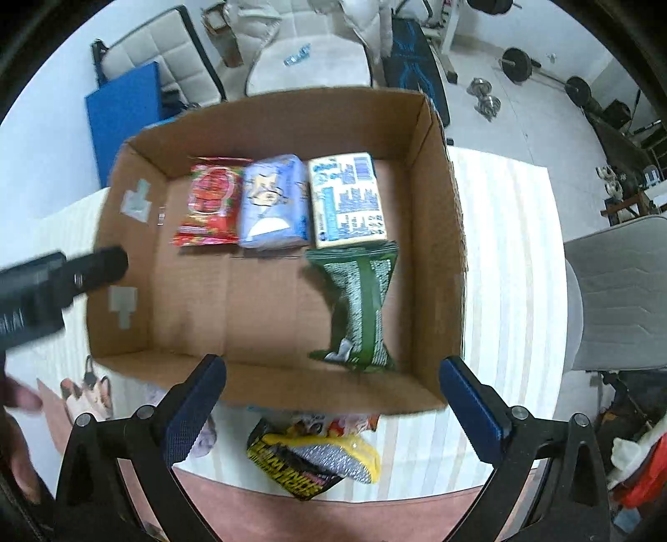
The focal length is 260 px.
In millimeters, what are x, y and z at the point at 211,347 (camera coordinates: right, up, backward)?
(-159, -85, -302)

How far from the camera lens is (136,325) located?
0.281 m

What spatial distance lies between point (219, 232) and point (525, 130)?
1511mm

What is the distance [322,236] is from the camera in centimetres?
26.7

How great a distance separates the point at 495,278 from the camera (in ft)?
0.980

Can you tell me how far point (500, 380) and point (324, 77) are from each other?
77.1 cm

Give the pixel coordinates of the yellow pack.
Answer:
(362, 465)

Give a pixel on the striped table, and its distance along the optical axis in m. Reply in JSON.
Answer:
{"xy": [500, 250], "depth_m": 0.304}

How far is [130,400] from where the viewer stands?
30.2 cm

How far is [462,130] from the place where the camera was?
0.898 m

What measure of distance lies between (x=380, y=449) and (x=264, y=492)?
190 millimetres

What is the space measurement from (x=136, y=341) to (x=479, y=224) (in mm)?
510

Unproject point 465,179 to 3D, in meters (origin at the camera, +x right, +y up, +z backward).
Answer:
(0.192, 0.149, -0.319)

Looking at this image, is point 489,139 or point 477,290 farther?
point 489,139

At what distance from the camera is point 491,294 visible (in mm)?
296

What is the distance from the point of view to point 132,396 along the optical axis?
0.993 feet

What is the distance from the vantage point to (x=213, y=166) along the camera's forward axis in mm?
295

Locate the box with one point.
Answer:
[438,234]

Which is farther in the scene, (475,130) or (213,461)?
(475,130)
